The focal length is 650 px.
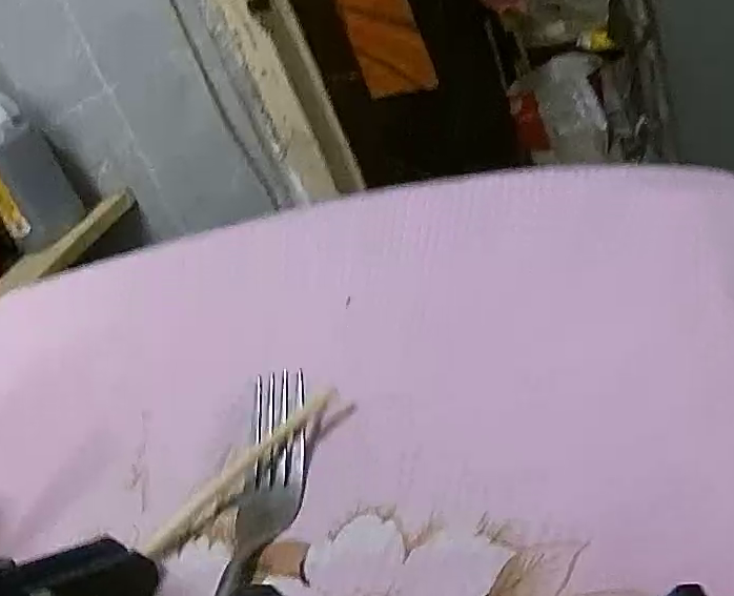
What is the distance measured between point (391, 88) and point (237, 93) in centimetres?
81.7

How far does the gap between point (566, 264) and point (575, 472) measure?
97 mm

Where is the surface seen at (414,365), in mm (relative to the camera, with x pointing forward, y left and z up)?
(233, -17, -24)

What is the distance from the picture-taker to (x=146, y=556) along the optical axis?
8.37 inches

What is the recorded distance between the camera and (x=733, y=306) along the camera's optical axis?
0.613ft

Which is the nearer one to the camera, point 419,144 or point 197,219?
point 197,219

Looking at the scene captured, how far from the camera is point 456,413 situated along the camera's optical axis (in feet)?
0.675

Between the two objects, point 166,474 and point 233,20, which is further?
point 233,20

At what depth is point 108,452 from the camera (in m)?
0.281

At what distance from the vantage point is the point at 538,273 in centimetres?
24.2

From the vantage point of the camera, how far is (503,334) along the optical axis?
0.225 metres

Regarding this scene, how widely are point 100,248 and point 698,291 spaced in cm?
70.0

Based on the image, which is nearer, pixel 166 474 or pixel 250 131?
pixel 166 474

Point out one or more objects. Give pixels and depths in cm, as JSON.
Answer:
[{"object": "chopstick", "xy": [249, 457], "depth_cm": 23.4}]

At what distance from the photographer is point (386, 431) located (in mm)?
214

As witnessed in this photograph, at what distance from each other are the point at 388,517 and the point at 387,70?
1.311 metres

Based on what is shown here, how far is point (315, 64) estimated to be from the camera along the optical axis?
2.143 feet

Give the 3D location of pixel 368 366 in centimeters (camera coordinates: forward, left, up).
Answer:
(24.4, -0.1, -2.6)
